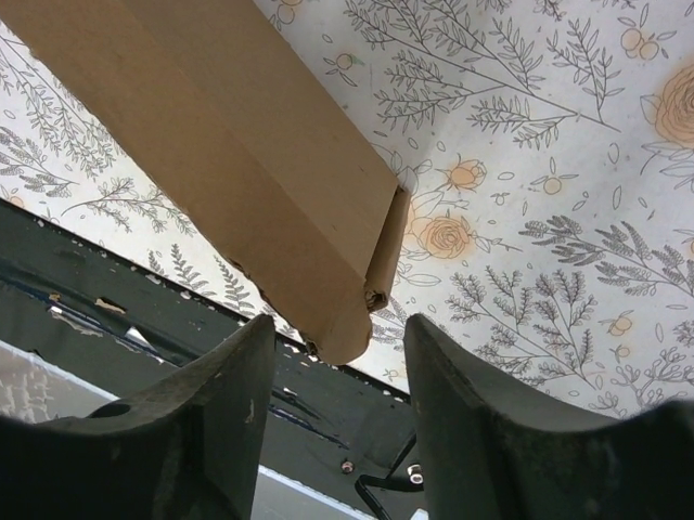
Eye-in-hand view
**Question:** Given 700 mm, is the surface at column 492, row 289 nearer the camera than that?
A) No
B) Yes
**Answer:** B)

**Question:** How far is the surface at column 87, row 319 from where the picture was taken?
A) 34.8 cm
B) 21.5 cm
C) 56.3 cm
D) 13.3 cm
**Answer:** A)

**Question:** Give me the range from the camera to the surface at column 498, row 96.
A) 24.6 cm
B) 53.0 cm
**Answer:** A)

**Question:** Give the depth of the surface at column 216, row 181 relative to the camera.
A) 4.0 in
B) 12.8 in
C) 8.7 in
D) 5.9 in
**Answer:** D)

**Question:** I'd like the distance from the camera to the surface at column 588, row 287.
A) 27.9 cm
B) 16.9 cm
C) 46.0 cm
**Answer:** A)

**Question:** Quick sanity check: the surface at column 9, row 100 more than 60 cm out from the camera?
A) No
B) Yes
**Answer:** A)

